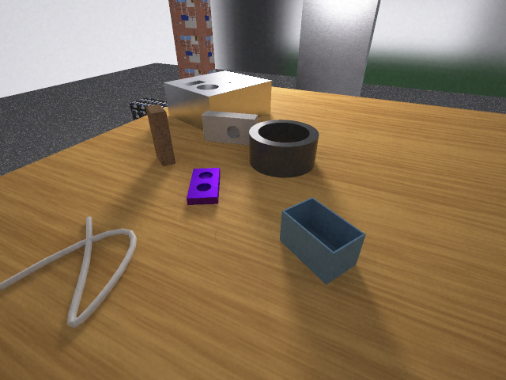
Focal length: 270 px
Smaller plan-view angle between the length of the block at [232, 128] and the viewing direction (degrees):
76
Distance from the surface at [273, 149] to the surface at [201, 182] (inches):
4.2
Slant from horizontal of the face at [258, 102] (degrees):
90
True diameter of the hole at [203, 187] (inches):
0.7
